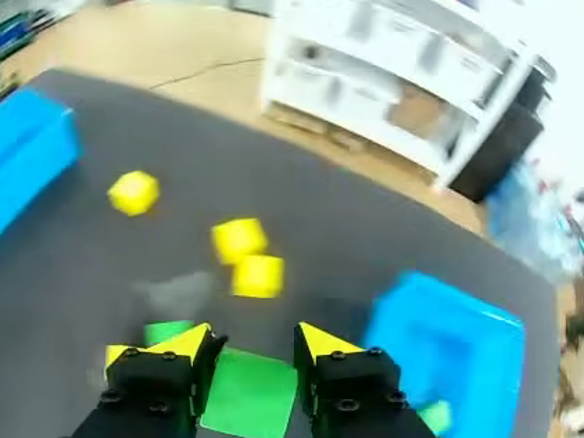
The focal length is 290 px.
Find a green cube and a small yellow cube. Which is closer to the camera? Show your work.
Green cube: at (253, 390), depth: about 9.8 cm
Small yellow cube: at (242, 237), depth: about 27.2 cm
Comparison: 9.8 < 27.2
Closer to the camera: green cube
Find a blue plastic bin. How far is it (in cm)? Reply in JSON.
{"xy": [454, 343], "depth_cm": 25.8}
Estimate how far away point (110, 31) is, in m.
2.080
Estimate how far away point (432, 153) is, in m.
1.358
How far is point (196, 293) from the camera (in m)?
0.268
